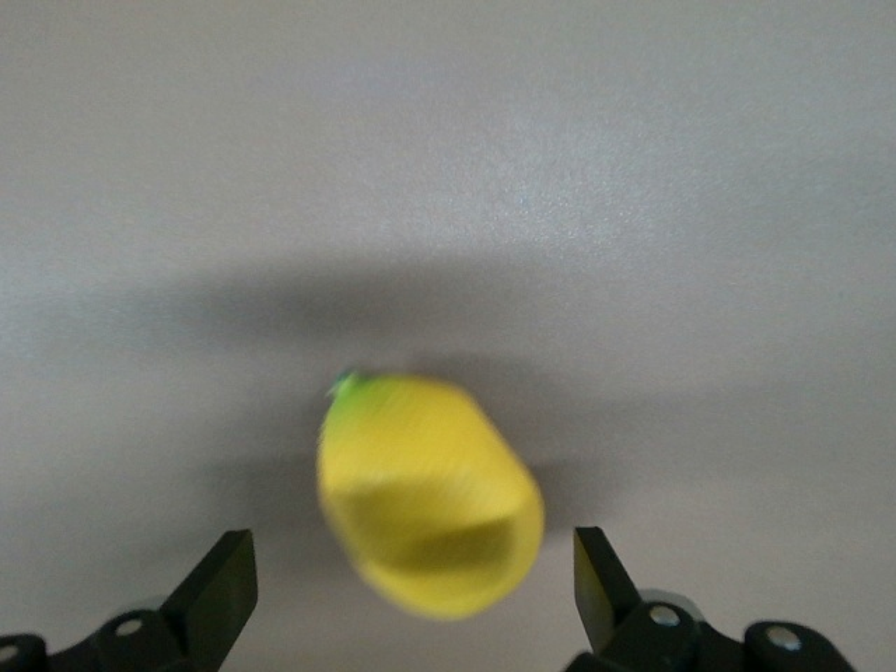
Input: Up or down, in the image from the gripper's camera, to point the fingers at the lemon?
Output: Up
